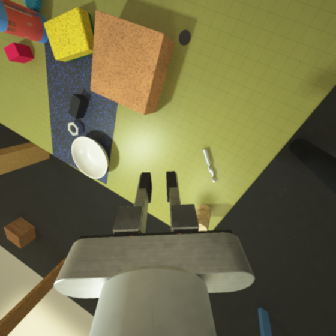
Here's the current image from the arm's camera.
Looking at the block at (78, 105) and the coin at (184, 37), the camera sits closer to the coin.
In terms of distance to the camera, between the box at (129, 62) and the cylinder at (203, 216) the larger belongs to the cylinder.
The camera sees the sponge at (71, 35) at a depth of 35.7 centimeters.
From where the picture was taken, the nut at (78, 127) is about 47.9 centimeters away.
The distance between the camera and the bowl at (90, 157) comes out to 53.1 centimeters.
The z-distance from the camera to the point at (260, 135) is 33.4 centimeters.
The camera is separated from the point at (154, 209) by 52.7 centimeters.
